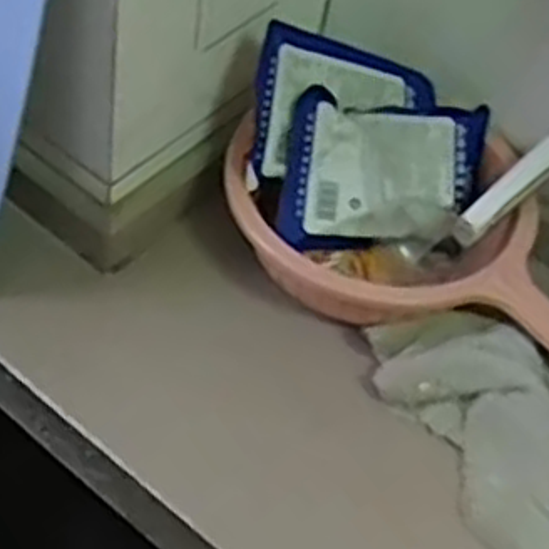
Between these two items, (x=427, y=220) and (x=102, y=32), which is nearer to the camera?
(x=102, y=32)

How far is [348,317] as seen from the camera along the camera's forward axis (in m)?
0.744

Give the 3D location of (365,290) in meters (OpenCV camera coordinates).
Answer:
(0.061, 0.010, 0.721)

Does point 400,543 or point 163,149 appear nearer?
point 400,543

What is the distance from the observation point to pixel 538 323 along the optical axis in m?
0.706

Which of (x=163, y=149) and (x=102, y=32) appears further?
(x=163, y=149)

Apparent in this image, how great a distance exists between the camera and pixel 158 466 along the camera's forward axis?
69.9 cm

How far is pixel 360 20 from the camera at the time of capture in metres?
0.830

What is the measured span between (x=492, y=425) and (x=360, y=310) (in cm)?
11.4

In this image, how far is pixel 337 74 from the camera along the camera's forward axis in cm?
76.7

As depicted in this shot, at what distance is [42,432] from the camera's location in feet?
2.257

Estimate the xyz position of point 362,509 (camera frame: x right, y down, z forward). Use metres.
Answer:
(0.056, 0.152, 0.700)

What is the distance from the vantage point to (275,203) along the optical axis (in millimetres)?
741

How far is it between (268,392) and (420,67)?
0.285 m

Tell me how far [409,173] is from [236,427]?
227mm

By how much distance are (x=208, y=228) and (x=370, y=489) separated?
0.234 metres

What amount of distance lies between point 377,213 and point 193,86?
160mm

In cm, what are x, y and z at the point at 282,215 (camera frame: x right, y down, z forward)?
(0.5, -4.2, 74.4)

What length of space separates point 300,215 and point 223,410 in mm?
147

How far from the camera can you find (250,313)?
0.770m

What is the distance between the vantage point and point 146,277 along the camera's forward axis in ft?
2.574
